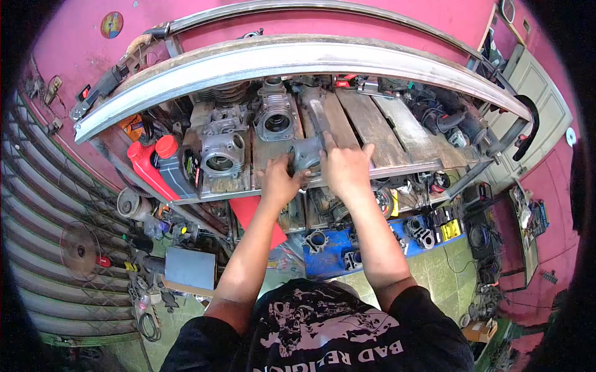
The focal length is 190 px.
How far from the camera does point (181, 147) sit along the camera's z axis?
16.31 inches

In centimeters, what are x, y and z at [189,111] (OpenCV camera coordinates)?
(-50.3, -37.0, 78.2)

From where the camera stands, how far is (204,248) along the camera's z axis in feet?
4.563

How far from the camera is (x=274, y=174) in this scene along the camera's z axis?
41.4 cm

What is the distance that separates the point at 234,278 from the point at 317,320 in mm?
183

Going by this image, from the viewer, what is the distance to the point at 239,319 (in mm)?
291

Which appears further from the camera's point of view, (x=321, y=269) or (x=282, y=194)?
(x=321, y=269)

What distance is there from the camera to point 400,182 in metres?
1.077

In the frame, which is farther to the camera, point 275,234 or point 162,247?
point 162,247

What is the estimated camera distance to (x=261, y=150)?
22.69 inches

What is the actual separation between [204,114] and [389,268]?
2.594 ft

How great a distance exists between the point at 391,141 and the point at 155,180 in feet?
2.475

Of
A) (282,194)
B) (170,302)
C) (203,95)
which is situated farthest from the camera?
(170,302)

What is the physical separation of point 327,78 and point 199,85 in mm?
541

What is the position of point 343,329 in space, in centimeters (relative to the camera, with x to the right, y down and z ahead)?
(7.9, 22.3, 22.9)

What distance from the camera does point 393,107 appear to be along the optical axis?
70.8cm

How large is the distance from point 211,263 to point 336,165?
991 millimetres

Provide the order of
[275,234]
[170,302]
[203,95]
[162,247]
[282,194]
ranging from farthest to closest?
[162,247]
[170,302]
[275,234]
[203,95]
[282,194]

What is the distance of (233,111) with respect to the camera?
55.1 centimetres

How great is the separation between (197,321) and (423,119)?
3.156 feet

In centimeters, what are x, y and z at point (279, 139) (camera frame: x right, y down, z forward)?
(-4.1, -15.0, 59.3)

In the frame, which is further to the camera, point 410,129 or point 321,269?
point 321,269

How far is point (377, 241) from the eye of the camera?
0.317 meters
